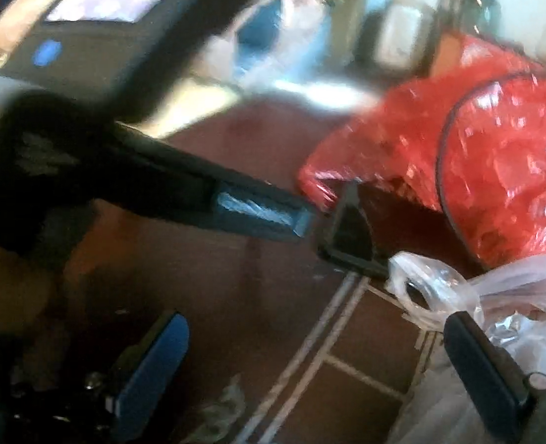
**Question:** How far back from the lens is the red plastic bag located at (505, 156) in cm?
**Answer:** 13.9

**Question:** Q: distance between the spot at (401, 284) and the spot at (190, 326) in cm?
**Answer:** 11.6

**Question:** Please compare the spot at (304, 375) and the spot at (170, 69) and say which is nearer to the camera.
**Answer:** spot at (170, 69)

